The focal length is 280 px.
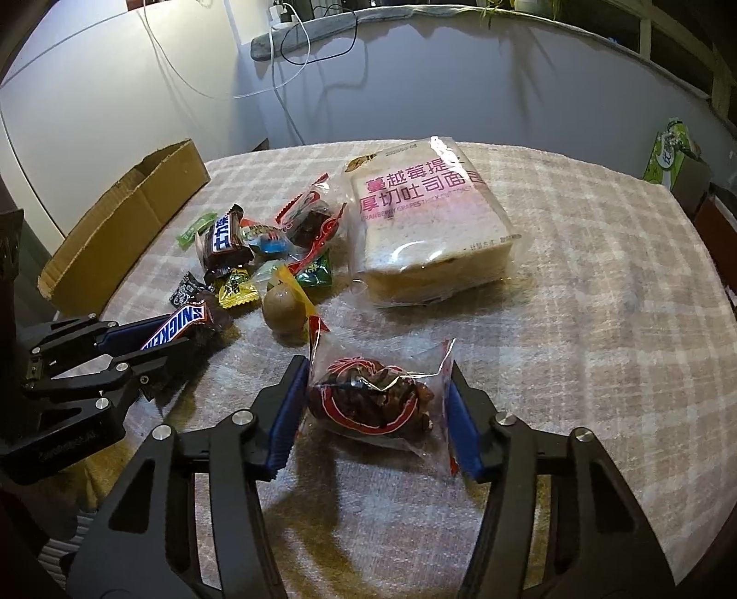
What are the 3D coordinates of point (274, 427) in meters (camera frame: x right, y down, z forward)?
(-0.028, 0.040, 0.073)

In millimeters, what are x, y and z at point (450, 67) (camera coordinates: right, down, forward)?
(181, -511, 478)

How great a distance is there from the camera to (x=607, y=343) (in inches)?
4.48

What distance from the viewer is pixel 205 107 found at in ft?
1.577

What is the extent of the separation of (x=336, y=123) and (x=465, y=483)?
0.799 metres

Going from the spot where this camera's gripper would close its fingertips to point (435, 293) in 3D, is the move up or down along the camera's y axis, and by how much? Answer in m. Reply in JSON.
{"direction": "up", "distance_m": 0.035}

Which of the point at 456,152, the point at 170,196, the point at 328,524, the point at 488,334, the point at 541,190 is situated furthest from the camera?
the point at 170,196

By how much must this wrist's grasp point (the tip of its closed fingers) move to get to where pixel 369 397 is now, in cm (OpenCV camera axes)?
(-0.2, 0.0, -3.6)

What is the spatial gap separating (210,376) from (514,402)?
16.0 centimetres

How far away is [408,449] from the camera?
0.099m

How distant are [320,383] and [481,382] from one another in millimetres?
73

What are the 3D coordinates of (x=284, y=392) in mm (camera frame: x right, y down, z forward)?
(-30, 35, 90)

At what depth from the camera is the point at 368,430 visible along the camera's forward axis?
9.3cm

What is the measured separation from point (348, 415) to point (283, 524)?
66 mm

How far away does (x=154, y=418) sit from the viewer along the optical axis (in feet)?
0.405

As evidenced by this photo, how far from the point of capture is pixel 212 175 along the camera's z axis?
31.6 centimetres

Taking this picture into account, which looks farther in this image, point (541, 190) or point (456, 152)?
point (541, 190)

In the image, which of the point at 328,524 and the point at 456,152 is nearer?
the point at 328,524

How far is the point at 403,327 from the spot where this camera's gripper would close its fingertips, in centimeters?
2.9

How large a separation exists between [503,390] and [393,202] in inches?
4.53

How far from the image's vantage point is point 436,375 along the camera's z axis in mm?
102

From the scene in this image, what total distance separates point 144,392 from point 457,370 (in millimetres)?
159

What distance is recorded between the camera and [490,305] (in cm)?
14.5

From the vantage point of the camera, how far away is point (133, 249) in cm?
22.2

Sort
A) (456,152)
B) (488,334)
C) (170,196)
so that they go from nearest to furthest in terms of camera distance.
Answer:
(488,334)
(456,152)
(170,196)

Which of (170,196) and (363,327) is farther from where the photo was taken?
(170,196)

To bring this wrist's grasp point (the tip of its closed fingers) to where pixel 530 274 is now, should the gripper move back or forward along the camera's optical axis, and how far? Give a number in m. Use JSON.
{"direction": "forward", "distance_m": 0.023}
